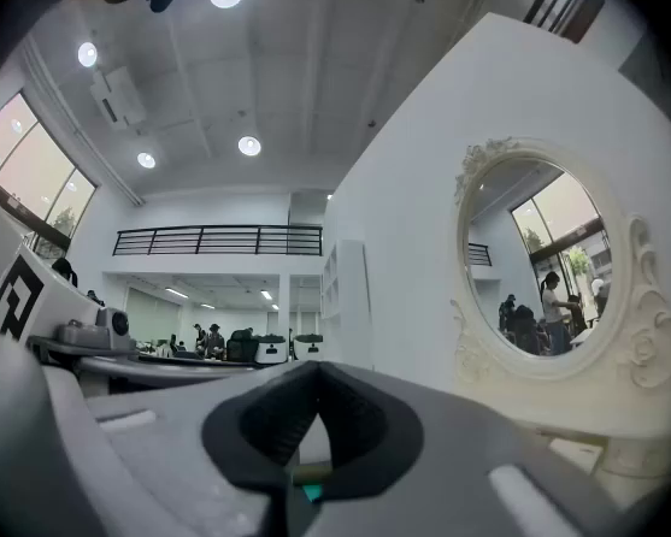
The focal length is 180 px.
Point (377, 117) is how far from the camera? Point (377, 117) sits about 152.0 in away.
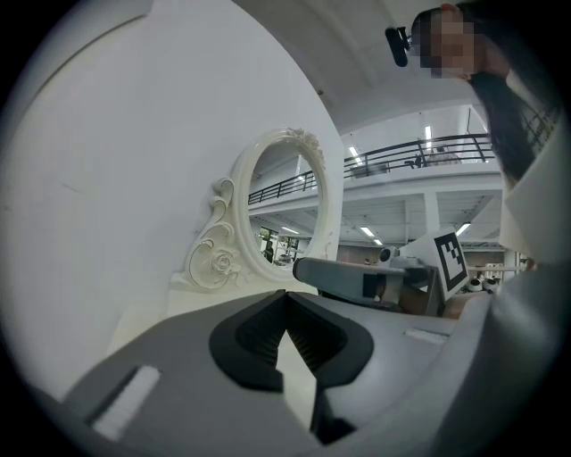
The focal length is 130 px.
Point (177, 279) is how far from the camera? Point (177, 279) sits about 10.6 in away.
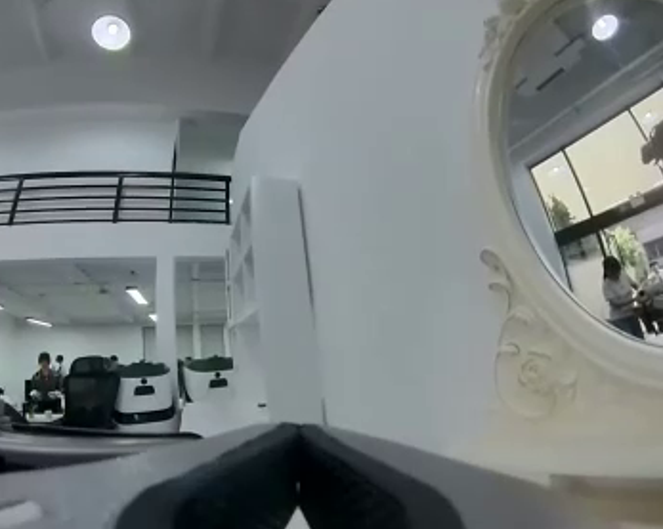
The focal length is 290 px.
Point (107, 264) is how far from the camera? Point (107, 264) sits about 126.0 in away.
